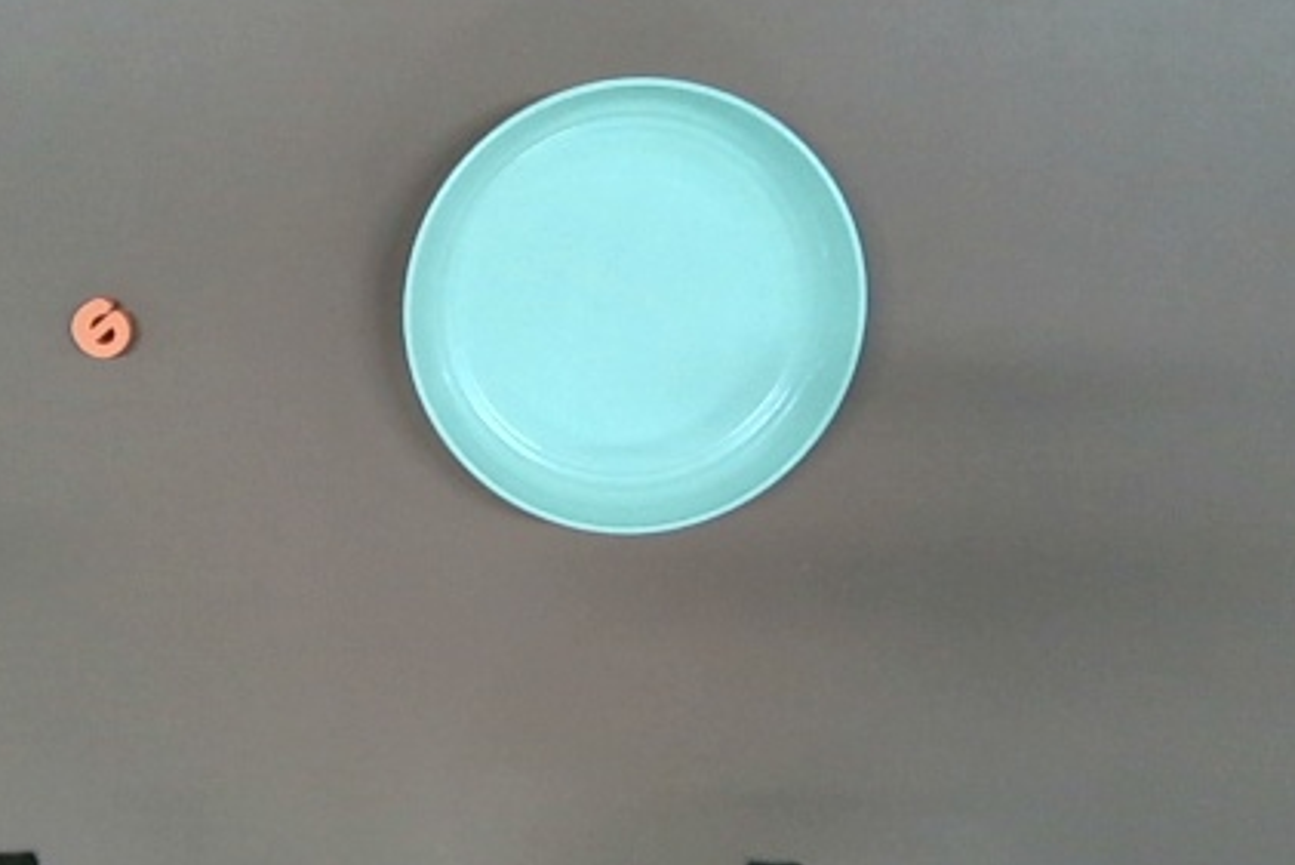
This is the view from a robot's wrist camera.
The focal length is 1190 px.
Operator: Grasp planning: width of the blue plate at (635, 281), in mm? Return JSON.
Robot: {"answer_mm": 198}
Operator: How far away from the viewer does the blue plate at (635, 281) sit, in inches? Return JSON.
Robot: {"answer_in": 20.8}
